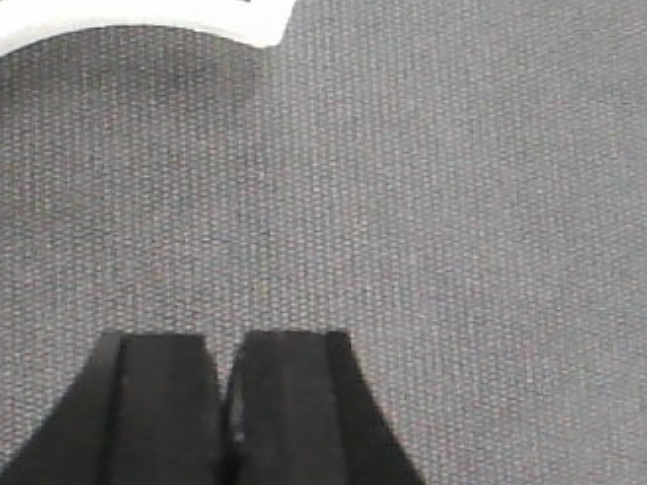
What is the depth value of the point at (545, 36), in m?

0.266 m

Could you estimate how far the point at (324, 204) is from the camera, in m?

0.250 m

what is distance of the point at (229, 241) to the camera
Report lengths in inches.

9.6 in

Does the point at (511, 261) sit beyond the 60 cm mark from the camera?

nope

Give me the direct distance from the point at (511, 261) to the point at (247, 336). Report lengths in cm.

17.2 cm

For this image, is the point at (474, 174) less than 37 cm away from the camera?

yep

